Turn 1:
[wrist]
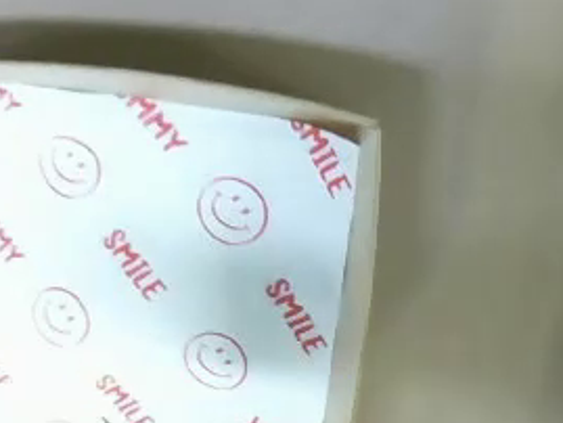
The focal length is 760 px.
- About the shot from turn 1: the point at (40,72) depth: 16.9 cm
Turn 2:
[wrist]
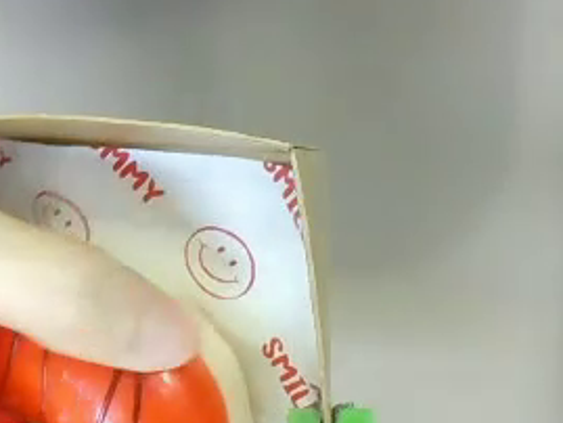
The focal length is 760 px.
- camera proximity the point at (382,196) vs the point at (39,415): the point at (39,415)
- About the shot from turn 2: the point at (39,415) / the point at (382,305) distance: 18.8 cm
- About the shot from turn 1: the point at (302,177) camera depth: 17.1 cm
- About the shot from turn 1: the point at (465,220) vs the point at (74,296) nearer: the point at (465,220)
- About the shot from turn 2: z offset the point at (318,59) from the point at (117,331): 15.9 cm
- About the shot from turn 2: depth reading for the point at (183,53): 31.4 cm
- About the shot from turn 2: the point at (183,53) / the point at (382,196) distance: 10.2 cm
